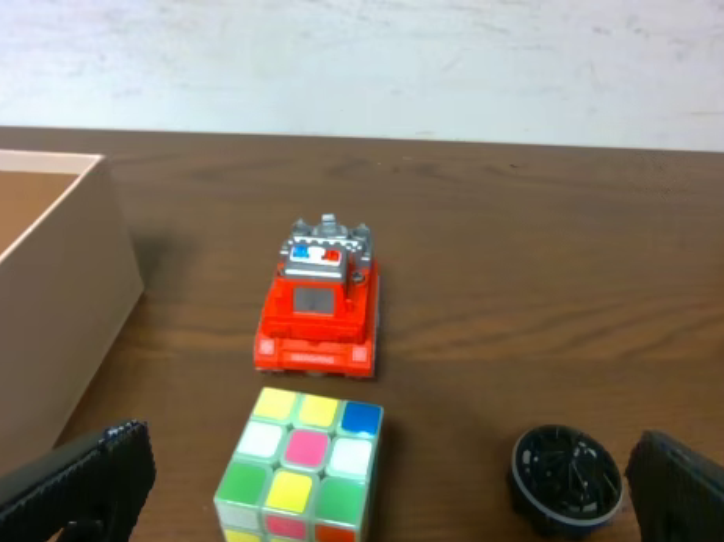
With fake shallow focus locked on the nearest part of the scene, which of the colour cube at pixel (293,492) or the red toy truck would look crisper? the colour cube
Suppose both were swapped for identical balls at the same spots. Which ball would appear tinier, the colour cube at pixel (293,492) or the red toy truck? the red toy truck
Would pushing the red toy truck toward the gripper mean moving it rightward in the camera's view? yes
